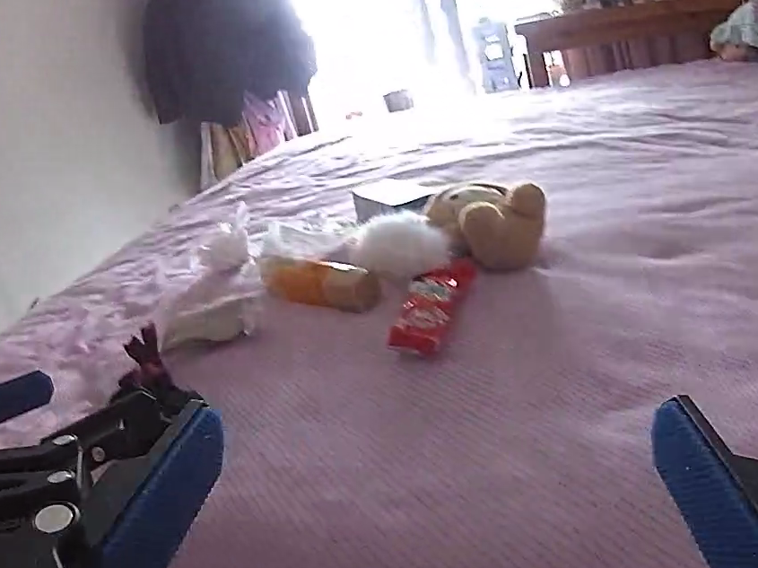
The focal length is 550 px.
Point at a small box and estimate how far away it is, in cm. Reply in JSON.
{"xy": [384, 196], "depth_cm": 58.1}
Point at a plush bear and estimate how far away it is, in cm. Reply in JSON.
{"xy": [489, 221], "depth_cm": 42.0}
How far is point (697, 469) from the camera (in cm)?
9.0
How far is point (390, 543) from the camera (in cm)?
21.2
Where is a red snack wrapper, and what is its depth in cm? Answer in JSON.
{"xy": [429, 306], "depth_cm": 36.0}
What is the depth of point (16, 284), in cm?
135.0
